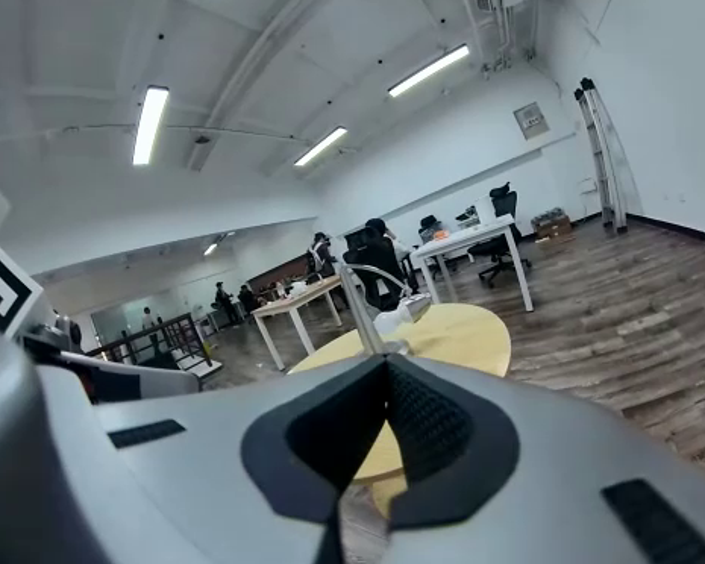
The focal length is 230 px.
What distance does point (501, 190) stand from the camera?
2.31 metres

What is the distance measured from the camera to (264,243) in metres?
6.04

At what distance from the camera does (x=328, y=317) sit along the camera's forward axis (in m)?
4.24

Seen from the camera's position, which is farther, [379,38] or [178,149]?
[178,149]

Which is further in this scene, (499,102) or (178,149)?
(178,149)

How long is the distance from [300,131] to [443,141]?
2.74 m

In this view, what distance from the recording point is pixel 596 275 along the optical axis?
4.422 feet

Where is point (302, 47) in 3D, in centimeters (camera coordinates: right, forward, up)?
(-73.4, 193.0, 281.2)

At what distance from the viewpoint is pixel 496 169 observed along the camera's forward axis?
3181 mm

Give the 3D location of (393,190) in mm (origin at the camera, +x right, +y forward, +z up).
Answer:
(853, 4533, 1948)

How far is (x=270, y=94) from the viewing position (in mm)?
2630

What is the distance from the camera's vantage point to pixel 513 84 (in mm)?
2367

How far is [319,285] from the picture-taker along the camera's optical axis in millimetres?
2556

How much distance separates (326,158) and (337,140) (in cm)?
71.7

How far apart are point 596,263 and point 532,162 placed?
2.33 metres

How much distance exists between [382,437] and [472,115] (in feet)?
15.18

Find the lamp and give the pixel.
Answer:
(379, 308)

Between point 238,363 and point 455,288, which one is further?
point 238,363
